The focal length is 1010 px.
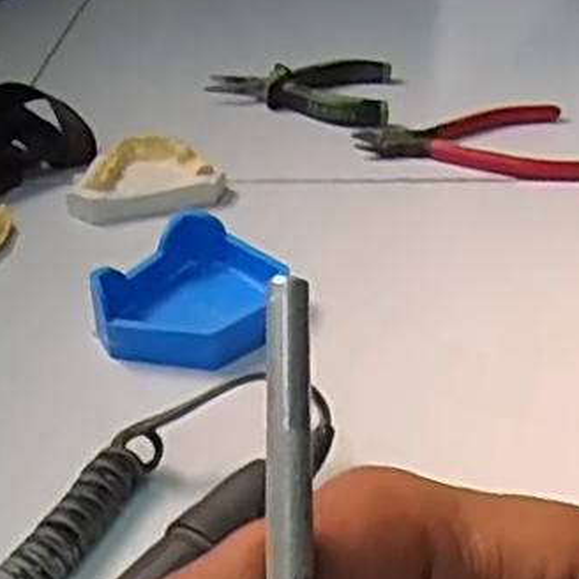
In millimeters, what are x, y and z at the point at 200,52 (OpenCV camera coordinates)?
(-83, -221, 926)

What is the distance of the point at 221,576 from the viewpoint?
17.1cm

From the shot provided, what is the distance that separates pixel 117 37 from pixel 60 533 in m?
0.68

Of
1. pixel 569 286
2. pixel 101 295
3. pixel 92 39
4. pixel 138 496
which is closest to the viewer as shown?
pixel 138 496

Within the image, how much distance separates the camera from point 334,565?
7.16 inches

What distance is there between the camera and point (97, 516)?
0.31 m

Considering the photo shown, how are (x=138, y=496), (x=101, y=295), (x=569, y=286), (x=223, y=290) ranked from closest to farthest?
(x=138, y=496) → (x=101, y=295) → (x=223, y=290) → (x=569, y=286)

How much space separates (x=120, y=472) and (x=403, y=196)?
10.15 inches

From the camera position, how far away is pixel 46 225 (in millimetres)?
486

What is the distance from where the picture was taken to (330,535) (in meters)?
0.18

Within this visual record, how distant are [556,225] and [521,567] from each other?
354 millimetres

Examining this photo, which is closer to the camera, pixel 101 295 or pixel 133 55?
pixel 101 295

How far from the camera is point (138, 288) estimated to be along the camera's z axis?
0.41 meters

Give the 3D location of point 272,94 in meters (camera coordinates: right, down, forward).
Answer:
(-0.010, -0.116, 0.594)

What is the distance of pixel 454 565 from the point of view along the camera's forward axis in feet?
0.63

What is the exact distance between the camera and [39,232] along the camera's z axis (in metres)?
0.48

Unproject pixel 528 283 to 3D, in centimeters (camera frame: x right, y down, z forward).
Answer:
(12.5, -0.4, 54.2)

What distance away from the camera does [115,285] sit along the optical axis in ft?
1.33

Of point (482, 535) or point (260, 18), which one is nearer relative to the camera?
point (482, 535)

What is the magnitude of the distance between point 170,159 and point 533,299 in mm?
205

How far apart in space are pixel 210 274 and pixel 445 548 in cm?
25.9

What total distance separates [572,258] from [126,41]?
1.708 feet

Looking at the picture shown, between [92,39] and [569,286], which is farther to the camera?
[92,39]
